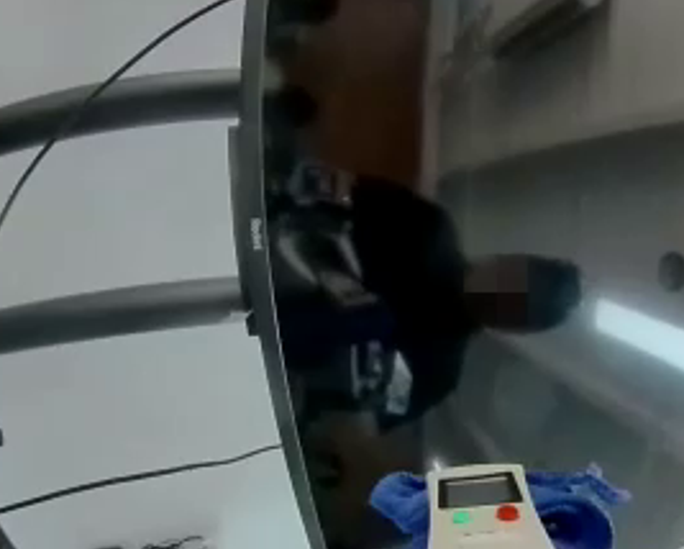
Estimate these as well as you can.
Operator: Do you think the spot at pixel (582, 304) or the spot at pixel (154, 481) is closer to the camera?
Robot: The spot at pixel (582, 304)
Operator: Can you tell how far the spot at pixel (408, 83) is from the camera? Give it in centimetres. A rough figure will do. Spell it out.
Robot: Twenty-seven centimetres
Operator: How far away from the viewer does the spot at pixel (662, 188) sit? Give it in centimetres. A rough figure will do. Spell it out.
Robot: Thirty-one centimetres
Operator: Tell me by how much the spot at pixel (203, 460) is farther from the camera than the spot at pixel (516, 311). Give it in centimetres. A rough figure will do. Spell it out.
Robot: Fifty-one centimetres
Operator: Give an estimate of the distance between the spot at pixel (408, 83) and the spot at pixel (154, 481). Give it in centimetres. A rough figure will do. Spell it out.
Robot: Ninety-three centimetres
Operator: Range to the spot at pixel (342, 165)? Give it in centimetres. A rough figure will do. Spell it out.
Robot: Twenty-eight centimetres
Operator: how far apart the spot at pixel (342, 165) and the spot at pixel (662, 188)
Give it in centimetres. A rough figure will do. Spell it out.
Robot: Thirty-one centimetres
